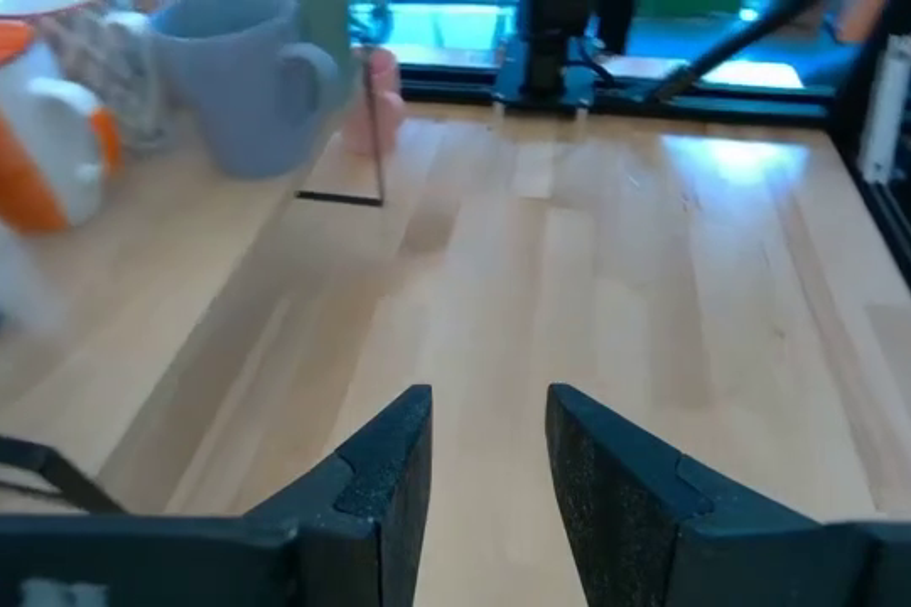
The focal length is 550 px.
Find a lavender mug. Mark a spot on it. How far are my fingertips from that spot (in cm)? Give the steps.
Where the fingertips would meet: at (487, 404), depth ≈ 11.0 cm
Lavender mug: at (253, 78), depth ≈ 32.4 cm
Ahead = object depth − fingertip depth = 32.4 − 11.0 = 21.4 cm
Right of the fingertips ≈ -11.9 cm
Down from the fingertips ≈ -15.7 cm
Total distance = √(ahead² + right² + down²) = √(21.4² + (-11.9)² + (-15.7)²) = 29.1 cm
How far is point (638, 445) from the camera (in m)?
0.077
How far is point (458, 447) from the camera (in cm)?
40.3
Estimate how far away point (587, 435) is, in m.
0.082
